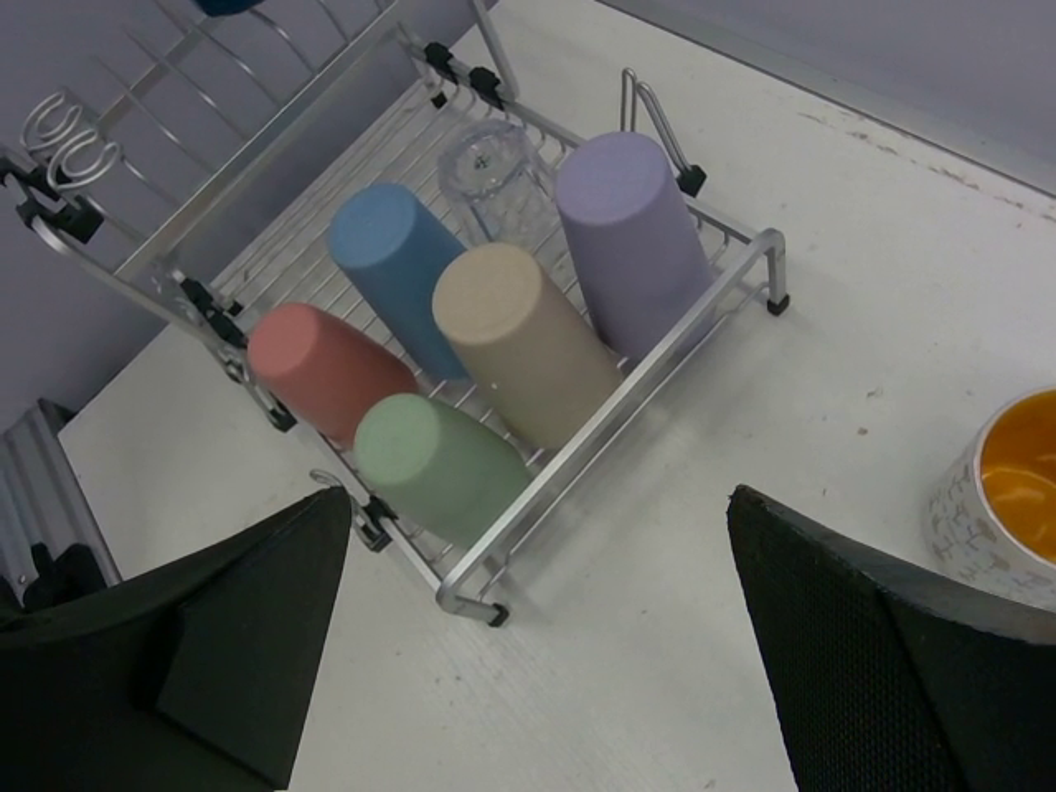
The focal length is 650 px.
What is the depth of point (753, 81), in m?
0.543
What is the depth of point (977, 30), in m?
0.426
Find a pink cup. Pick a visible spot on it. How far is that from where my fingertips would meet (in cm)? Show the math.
Where the fingertips would meet: at (534, 484), depth ~ 14.9 cm
Pink cup: at (309, 358), depth ~ 38.6 cm
Ahead = object depth - fingertip depth = 38.6 - 14.9 = 23.7 cm
Right of the fingertips ~ -13.7 cm
Down from the fingertips ~ -4.6 cm
Straight-line distance = sqrt(ahead**2 + right**2 + down**2) = sqrt(23.7**2 + (-13.7)**2 + (-4.6)**2) = 27.8 cm
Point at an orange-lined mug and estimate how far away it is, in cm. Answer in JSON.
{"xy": [1013, 474], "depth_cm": 36.8}
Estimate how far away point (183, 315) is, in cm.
43.9
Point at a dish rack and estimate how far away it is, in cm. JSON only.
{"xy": [71, 152], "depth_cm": 37.6}
